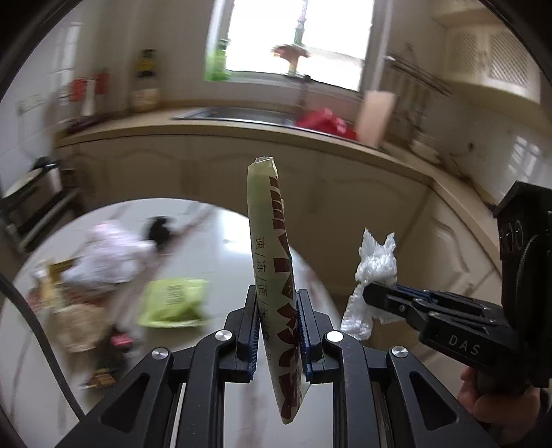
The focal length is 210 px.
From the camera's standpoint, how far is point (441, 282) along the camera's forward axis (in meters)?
0.603

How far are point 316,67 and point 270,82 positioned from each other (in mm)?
304

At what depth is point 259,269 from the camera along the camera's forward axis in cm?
9.3

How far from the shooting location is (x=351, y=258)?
105.7 centimetres

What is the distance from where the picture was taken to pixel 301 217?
92.6 centimetres

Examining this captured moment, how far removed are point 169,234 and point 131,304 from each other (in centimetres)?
16.8

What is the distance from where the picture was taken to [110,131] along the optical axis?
0.680 meters

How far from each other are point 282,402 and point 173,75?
1531mm

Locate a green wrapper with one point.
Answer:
[173, 303]

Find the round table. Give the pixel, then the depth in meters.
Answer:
(224, 248), 0.397 meters

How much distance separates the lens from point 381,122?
70.1 cm

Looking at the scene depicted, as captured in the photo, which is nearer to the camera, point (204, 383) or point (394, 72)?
point (204, 383)

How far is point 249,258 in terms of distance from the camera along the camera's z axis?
38.7cm

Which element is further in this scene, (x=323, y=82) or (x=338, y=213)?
(x=323, y=82)

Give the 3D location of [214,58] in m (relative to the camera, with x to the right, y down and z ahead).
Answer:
(-0.362, -1.078, 0.939)

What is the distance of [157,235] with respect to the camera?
39.6cm

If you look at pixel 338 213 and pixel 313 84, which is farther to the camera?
pixel 313 84

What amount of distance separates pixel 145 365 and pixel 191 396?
0.075ft

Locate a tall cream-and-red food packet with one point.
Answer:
[273,262]

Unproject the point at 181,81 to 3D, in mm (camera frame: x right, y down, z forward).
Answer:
(-574, -973, 995)
